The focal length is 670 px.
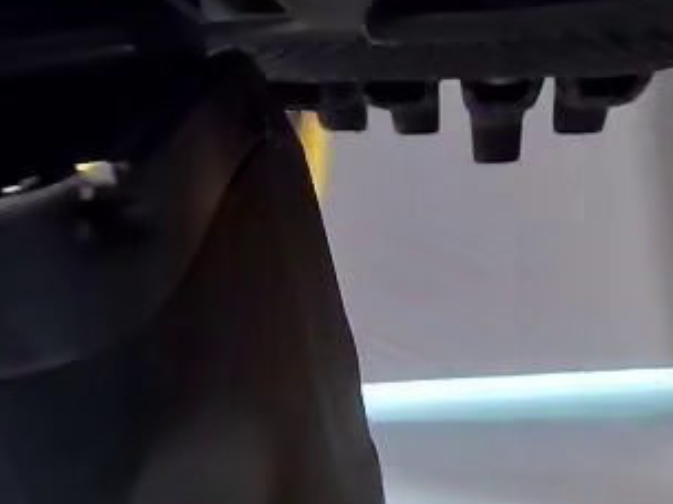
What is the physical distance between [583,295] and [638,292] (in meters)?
0.047

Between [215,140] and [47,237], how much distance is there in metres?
0.017

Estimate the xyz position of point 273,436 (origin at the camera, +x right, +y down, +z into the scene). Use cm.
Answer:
(-0.6, 1.9, 7.1)

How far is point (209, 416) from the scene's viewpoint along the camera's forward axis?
0.064 m

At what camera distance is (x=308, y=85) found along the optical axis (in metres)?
0.094

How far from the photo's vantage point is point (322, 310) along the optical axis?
7.8cm

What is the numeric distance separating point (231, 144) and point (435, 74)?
2.9cm

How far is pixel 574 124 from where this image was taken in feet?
0.362

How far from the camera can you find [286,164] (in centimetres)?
7.2

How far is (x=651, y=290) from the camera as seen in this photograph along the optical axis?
581 millimetres

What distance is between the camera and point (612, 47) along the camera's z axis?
6.9 cm

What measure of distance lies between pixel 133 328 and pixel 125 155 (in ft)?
0.047

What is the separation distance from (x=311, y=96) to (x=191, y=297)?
52 millimetres

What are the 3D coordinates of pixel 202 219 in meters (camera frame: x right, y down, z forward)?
(-0.012, -0.003, 0.062)

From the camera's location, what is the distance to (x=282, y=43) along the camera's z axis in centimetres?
6.8

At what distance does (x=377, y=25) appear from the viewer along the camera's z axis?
63 millimetres

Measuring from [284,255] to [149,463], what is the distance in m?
0.023

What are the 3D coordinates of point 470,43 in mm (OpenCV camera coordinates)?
(14, -22, 67)
